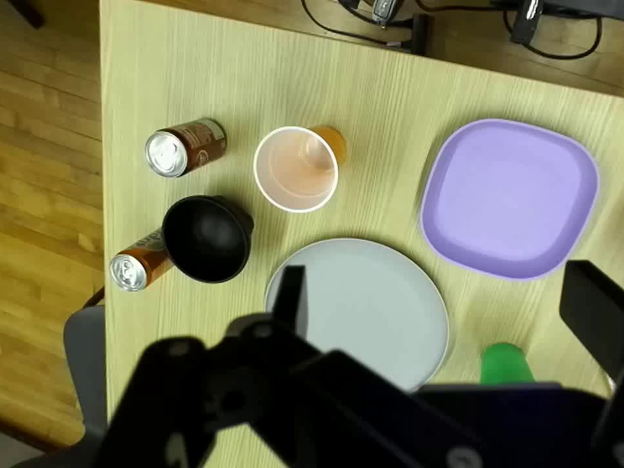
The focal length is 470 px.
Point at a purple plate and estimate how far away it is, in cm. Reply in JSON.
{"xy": [513, 181], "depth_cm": 56.7}
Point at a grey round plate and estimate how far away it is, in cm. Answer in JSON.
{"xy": [377, 316], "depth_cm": 67.0}
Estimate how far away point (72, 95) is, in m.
1.484
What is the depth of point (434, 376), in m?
0.688
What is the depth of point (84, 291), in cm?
174.2
